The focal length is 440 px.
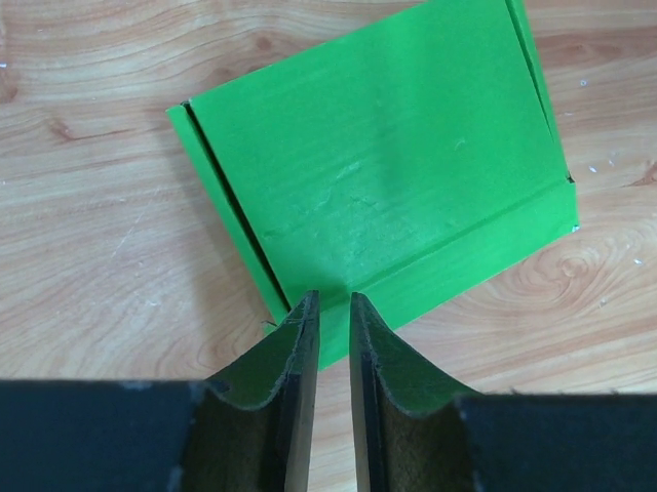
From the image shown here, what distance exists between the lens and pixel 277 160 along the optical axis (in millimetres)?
145

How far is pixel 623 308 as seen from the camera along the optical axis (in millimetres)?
218

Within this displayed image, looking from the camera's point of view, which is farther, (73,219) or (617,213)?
(617,213)

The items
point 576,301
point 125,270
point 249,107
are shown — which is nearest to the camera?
point 249,107

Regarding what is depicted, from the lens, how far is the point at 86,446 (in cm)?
3.0

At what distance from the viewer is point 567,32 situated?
197 mm

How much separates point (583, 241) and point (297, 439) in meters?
0.191

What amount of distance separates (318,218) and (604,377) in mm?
175

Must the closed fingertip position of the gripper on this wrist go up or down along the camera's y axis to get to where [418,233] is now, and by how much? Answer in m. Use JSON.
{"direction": "up", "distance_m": 0.023}

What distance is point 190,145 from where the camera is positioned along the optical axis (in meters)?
0.141

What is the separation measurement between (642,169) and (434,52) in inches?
5.29

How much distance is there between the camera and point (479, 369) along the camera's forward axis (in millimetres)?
201

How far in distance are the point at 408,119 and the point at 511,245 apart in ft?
0.206

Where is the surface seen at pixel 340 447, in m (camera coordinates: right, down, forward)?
(0.005, 0.086, 0.189)

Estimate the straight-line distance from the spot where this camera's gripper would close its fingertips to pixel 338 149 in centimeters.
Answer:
5.1

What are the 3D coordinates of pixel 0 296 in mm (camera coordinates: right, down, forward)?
(-114, 18, 154)

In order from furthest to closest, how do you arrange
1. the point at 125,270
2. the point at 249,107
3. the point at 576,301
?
the point at 576,301
the point at 125,270
the point at 249,107

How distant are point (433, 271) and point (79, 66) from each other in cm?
14.4

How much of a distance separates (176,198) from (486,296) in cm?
13.8

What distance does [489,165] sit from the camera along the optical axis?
0.162 meters

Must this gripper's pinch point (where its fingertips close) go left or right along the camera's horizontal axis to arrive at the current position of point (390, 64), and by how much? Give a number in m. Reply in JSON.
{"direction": "right", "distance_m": 0.019}

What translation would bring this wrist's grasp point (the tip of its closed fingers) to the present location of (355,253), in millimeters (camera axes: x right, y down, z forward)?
(8, -16, 5)

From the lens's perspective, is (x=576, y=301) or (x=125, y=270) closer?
(x=125, y=270)

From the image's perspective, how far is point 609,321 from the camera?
0.710 ft

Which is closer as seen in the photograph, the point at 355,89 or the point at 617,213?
the point at 355,89

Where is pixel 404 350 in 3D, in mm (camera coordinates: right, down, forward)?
(17, 22, 95)

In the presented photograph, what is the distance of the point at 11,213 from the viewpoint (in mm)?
153
